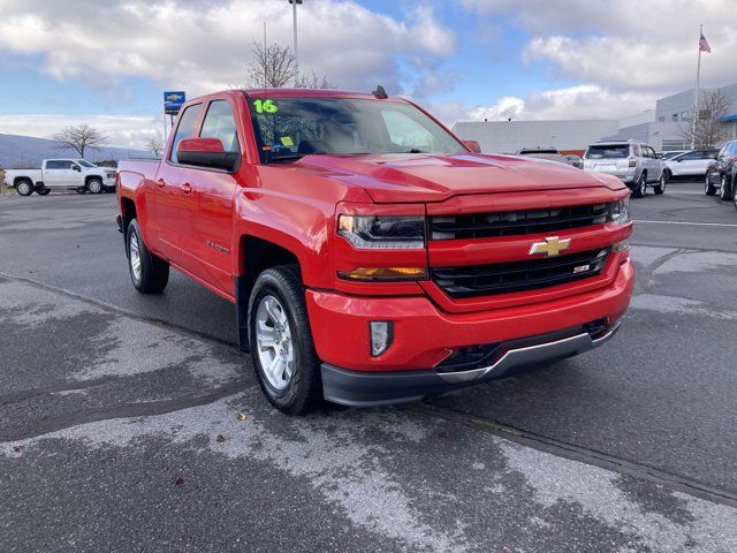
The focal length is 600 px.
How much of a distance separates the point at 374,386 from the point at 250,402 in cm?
121

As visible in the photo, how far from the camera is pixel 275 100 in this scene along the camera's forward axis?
4133 millimetres

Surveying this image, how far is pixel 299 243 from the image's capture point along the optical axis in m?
2.93

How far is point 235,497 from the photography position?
2.64 m

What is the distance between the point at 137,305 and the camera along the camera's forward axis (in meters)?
6.08

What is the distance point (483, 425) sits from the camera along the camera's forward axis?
328 cm

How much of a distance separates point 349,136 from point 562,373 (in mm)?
2153

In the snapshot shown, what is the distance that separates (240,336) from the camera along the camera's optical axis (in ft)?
12.6

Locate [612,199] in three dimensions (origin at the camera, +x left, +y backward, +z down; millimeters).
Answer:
(-1325, -3266, -417)

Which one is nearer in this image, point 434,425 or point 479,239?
point 479,239

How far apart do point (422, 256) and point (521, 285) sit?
598 millimetres

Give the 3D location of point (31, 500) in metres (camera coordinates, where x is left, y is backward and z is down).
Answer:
(1.48, -2.64, 0.98)

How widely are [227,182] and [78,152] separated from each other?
71148 millimetres

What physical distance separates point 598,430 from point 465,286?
1171 mm

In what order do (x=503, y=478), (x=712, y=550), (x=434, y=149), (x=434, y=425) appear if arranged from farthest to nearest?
1. (x=434, y=149)
2. (x=434, y=425)
3. (x=503, y=478)
4. (x=712, y=550)

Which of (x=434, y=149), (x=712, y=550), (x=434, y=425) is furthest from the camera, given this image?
(x=434, y=149)

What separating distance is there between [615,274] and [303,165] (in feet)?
6.15

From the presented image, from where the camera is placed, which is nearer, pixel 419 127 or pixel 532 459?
pixel 532 459

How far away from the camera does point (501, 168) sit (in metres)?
3.15

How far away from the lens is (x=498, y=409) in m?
3.48

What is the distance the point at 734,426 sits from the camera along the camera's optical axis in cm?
323

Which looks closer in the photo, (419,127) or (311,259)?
(311,259)

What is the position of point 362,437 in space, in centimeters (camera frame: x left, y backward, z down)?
(3, -320, 86)
